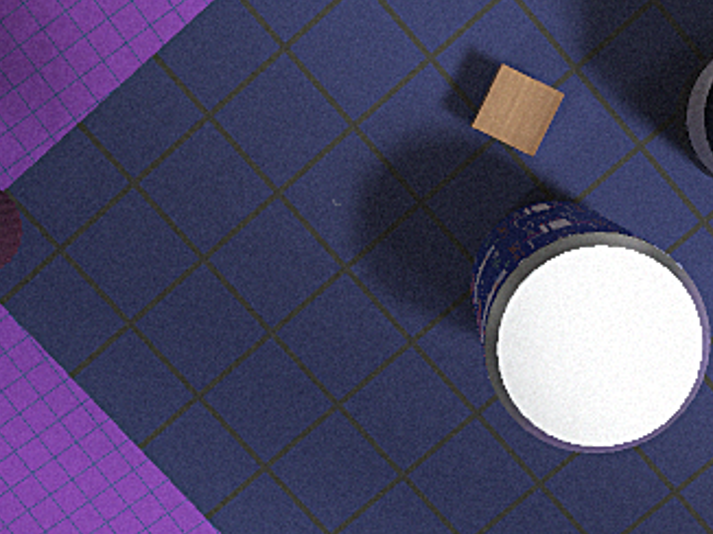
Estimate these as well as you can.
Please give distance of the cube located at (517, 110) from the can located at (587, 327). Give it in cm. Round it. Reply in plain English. From the cube located at (517, 110) to the can located at (587, 327) it is 11 cm.
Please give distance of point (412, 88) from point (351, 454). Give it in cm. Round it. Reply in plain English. From point (412, 88) to point (351, 454) it is 17 cm.
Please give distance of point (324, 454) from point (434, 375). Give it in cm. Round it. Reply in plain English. From point (324, 454) to point (434, 375) it is 6 cm.
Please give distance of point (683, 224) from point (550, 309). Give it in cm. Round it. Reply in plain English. From point (683, 224) to point (550, 309) it is 13 cm.
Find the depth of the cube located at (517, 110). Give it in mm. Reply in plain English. Seen from the camera, the cube located at (517, 110) lies at a depth of 339 mm.
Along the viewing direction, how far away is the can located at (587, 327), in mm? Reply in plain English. From the lens, the can located at (587, 327) is about 269 mm away.
